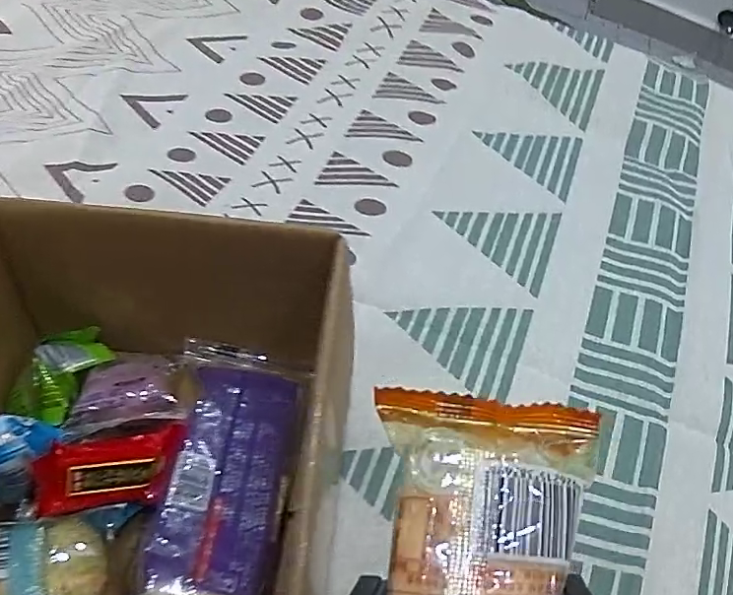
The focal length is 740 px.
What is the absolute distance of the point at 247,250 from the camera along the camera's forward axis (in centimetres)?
27.0

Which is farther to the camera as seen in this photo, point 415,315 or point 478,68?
point 478,68

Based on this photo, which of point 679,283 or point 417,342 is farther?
point 679,283

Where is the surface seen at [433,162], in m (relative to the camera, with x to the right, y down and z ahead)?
(0.038, -0.082, 0.437)

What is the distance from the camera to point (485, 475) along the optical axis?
0.138 m

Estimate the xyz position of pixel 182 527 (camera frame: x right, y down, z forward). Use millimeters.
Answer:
(-66, 78, 243)

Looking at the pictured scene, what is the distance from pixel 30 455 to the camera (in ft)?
0.780

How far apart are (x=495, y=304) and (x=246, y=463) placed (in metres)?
0.165

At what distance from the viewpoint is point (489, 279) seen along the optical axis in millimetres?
386

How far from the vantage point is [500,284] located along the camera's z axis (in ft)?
1.262

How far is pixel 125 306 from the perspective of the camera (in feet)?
0.991

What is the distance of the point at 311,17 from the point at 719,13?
3.790 feet

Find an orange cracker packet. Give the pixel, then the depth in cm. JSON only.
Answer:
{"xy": [482, 550], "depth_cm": 13.0}

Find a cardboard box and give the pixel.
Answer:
(324, 313)

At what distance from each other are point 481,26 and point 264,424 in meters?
0.381

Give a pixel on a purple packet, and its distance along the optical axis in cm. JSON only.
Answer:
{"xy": [231, 491], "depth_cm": 25.7}

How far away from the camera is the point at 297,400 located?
30.2 centimetres

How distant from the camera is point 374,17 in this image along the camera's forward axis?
52.6cm

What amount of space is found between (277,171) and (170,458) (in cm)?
20.8

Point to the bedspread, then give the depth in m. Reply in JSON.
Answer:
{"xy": [679, 205], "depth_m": 0.439}
